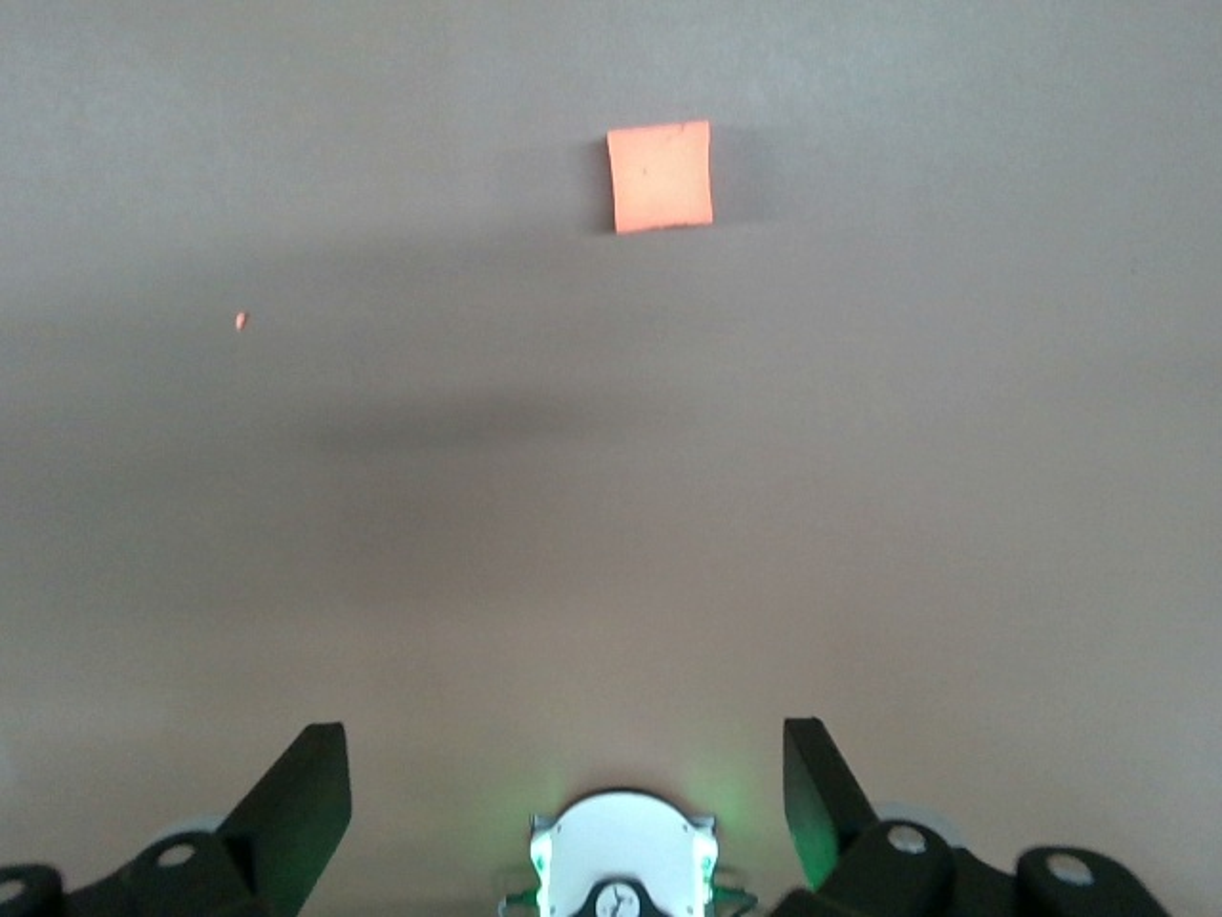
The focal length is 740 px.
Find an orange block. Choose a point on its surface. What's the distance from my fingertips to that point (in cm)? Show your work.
Where the fingertips would meet: pixel (567, 730), depth ≈ 16.4 cm
Orange block: pixel (659, 163), depth ≈ 46.3 cm
Forward = object depth − fingertip depth = 46.3 − 16.4 = 29.9 cm
Right of the fingertips ≈ 3.8 cm
Down from the fingertips ≈ -24.7 cm
Straight-line distance = √(forward² + right² + down²) = √(29.9² + 3.8² + (-24.7)²) = 39.0 cm
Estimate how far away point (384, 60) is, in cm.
47.9
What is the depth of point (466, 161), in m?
0.50
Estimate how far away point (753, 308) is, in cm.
53.8
